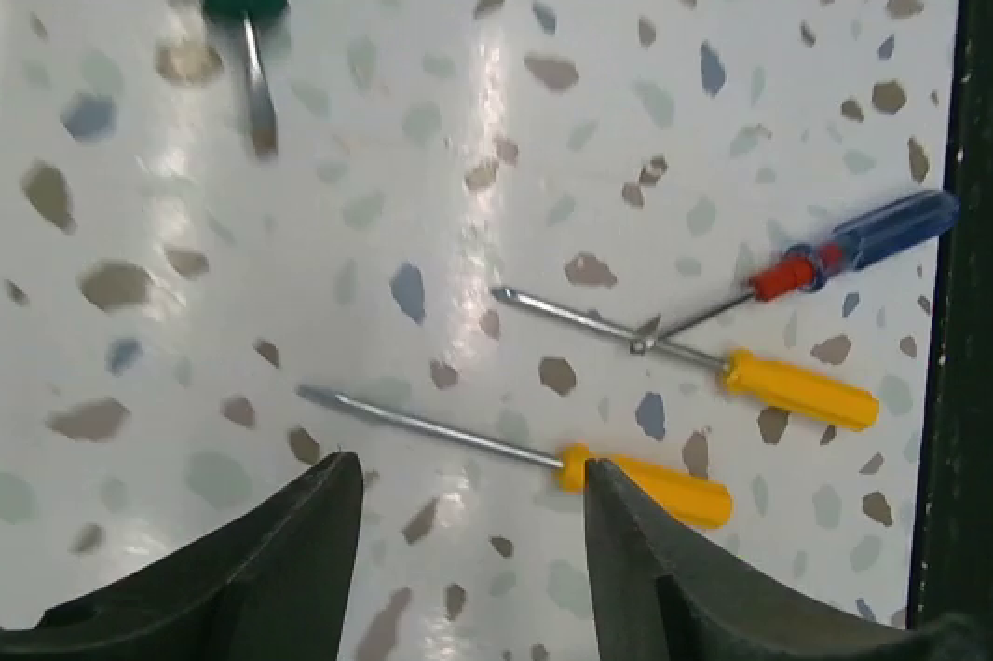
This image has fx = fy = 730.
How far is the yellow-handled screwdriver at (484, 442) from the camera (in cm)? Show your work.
Actual size ≈ 16.1 cm
Endpoints: (296, 390), (731, 510)
Size in the image = √((731 − 296)² + (510 − 390)²) = 451 px
Distance from the camera = focal length × actual size ÷ size in the image = 730 × 16.1 ÷ 451 = 26.1 cm
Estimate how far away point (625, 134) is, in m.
0.268
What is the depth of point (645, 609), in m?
0.086
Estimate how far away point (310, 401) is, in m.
0.235
